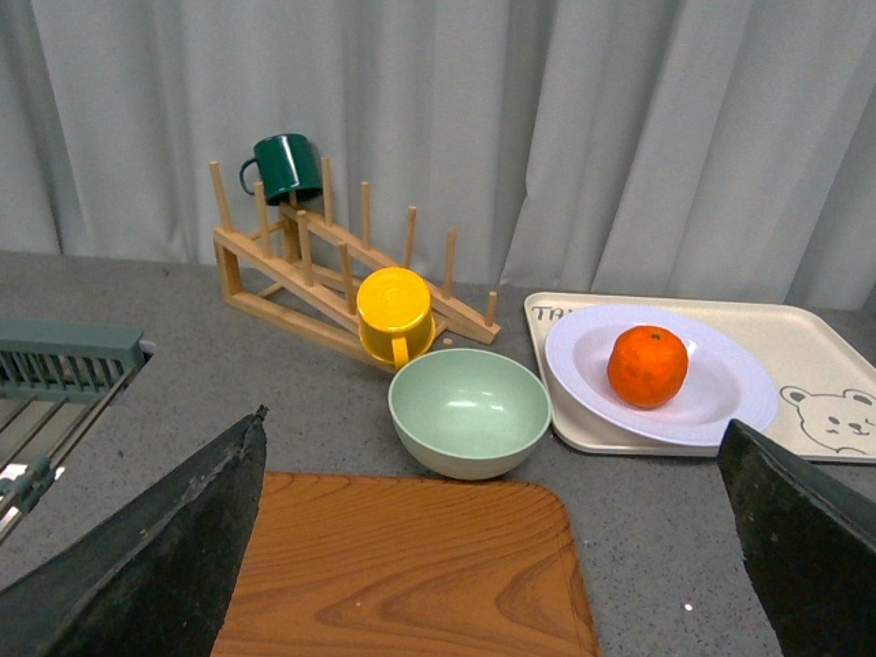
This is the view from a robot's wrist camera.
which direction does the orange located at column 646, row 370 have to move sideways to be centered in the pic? Left.
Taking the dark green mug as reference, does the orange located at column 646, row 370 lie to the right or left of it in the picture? Right.
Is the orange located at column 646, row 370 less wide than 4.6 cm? No.
